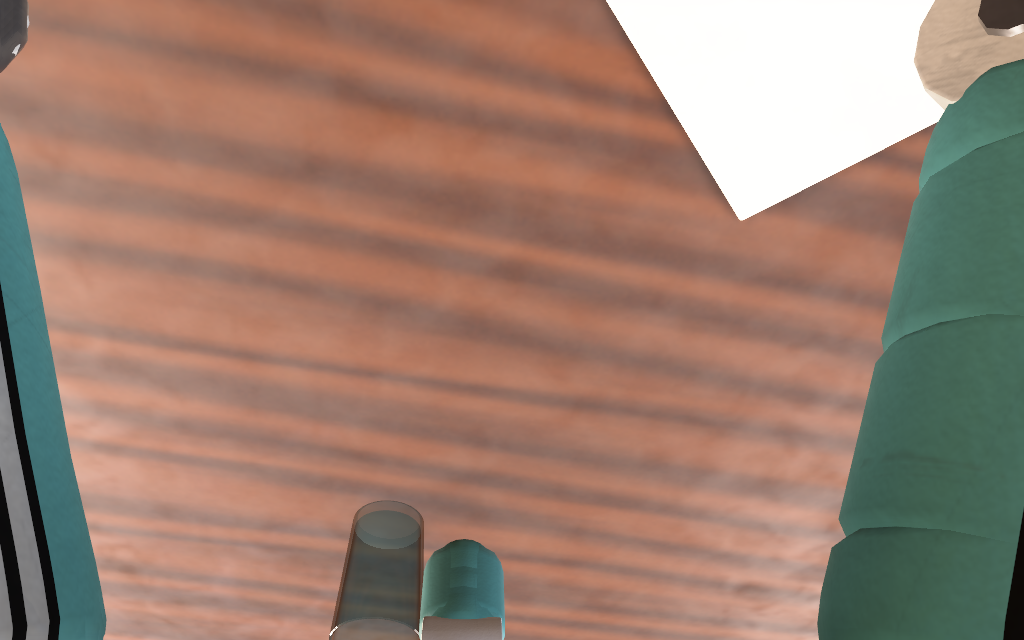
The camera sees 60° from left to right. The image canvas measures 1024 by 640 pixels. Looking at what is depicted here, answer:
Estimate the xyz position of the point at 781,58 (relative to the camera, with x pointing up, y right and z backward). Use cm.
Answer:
(12.7, 13.1, -42.9)

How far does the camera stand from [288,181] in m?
0.478

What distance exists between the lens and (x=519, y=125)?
0.458 meters

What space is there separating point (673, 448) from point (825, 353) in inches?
4.99

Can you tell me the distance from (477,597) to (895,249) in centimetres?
41.5

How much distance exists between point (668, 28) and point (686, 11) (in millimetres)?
11

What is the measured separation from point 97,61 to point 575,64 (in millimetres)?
234

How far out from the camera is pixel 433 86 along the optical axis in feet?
1.452

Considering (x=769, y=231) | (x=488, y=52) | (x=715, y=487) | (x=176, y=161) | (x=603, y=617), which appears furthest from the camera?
(x=603, y=617)

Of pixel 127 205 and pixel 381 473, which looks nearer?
pixel 127 205

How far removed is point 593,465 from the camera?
641 mm

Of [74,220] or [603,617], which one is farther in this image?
[603,617]

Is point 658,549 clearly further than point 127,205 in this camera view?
Yes

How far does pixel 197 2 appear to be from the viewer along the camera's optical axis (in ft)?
1.354

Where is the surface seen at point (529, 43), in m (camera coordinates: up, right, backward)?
(0.134, 0.009, -0.429)

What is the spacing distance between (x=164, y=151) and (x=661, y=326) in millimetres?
305

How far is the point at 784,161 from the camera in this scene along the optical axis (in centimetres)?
46.8

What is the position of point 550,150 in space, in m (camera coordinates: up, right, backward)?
(0.090, 0.020, -0.468)

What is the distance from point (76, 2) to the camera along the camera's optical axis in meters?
0.412

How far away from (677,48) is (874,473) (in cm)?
40.4

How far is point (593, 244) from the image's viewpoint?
0.509 metres

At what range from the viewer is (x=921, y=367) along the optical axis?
1.98 inches

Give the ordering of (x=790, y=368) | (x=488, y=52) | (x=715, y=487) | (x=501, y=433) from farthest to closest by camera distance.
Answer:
1. (x=715, y=487)
2. (x=501, y=433)
3. (x=790, y=368)
4. (x=488, y=52)
